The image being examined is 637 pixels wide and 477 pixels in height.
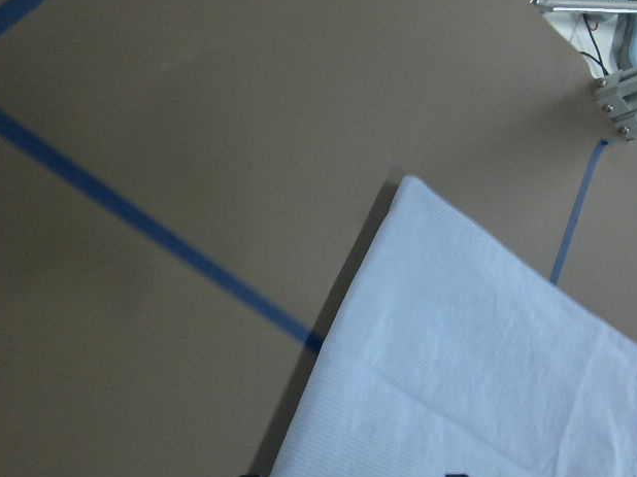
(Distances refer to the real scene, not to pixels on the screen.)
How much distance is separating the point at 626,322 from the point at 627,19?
22.81 inches

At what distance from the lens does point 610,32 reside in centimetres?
74.5

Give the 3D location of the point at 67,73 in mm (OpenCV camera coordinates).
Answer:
(-125, -82, 239)

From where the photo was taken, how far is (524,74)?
0.433 meters

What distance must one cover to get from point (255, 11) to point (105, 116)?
120mm

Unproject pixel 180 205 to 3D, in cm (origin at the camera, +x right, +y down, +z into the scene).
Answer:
(-7.4, -1.8, 25.7)

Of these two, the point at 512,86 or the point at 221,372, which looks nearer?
the point at 221,372

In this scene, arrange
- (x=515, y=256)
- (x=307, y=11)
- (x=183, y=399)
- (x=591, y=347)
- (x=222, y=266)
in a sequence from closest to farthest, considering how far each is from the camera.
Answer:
(x=183, y=399)
(x=222, y=266)
(x=307, y=11)
(x=515, y=256)
(x=591, y=347)

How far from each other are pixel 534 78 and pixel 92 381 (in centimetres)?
43.0

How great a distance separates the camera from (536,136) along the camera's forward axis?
42.7 centimetres

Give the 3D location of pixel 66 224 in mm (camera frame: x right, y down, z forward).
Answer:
(-119, -7, 228)

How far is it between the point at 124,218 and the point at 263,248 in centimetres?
7.6

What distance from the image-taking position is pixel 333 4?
335mm

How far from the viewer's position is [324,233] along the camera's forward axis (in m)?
0.299

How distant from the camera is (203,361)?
24.8 centimetres

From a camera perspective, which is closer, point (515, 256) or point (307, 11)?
point (307, 11)

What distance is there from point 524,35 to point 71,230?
418 mm

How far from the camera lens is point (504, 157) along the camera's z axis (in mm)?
400

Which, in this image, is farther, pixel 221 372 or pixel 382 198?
pixel 382 198

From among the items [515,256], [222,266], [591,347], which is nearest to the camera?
[222,266]

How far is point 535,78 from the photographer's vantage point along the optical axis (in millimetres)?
441

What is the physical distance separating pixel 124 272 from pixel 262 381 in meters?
0.093

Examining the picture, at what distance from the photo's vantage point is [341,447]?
276 millimetres
